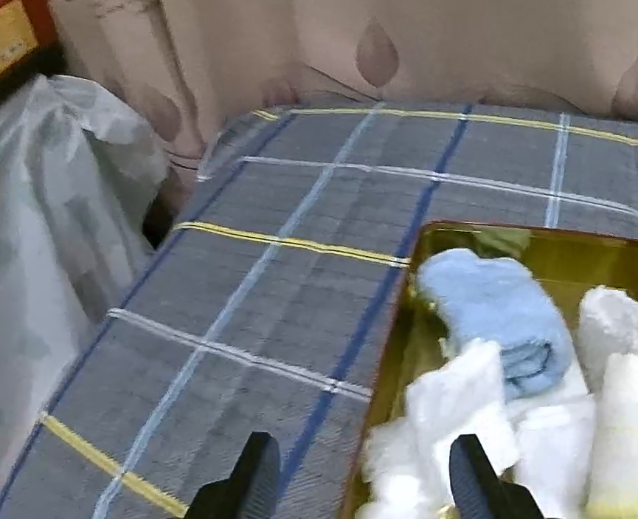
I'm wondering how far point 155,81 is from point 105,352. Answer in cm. 33.5 cm
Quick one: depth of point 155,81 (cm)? 49.8 cm
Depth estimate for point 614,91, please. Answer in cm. 36.1 cm
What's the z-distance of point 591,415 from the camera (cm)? 15.9 cm
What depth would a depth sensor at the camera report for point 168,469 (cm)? 24.6 cm
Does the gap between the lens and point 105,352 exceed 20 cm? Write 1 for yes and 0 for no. 1
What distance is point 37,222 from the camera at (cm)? 61.9 cm
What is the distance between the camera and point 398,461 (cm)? 18.3 cm
